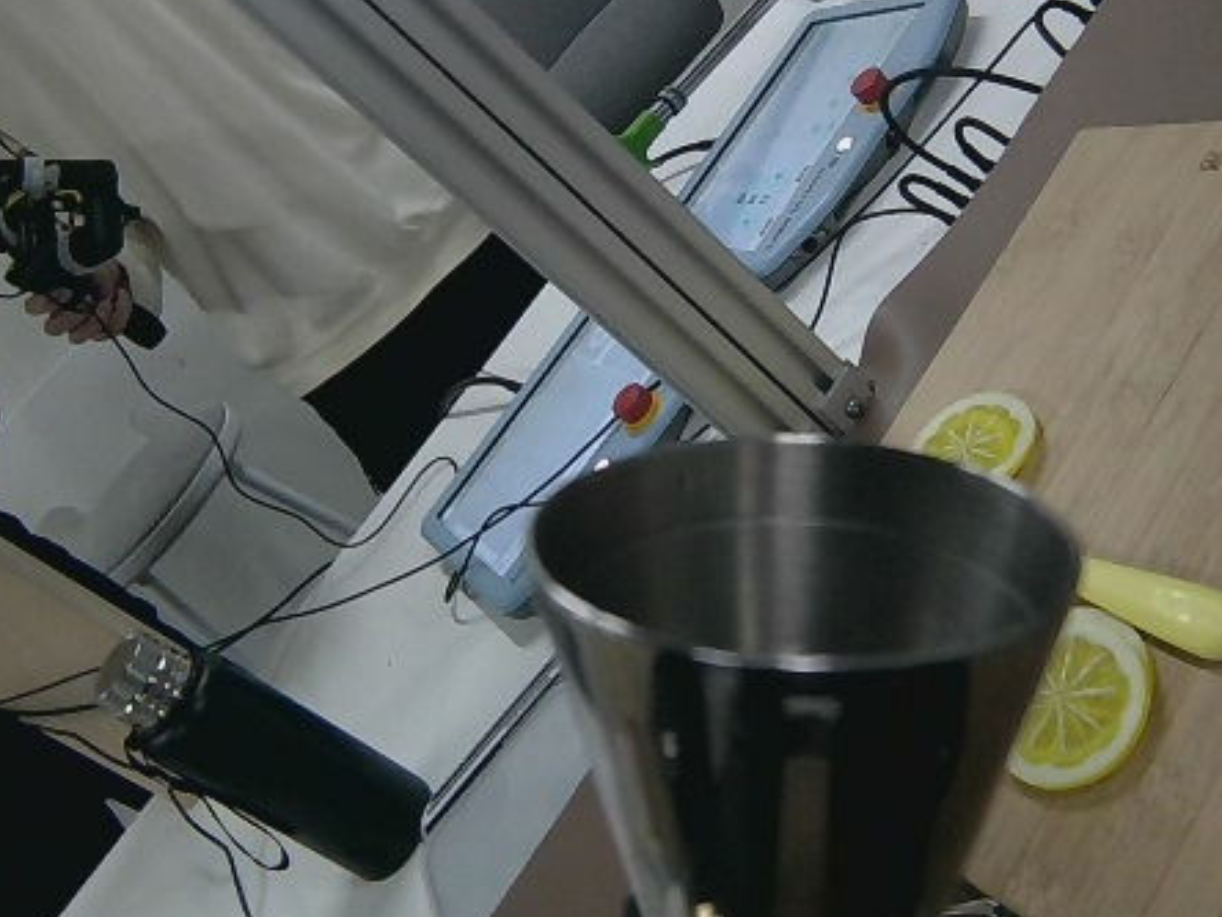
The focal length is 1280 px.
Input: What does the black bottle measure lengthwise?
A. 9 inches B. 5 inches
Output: A. 9 inches
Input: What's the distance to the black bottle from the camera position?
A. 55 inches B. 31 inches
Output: B. 31 inches
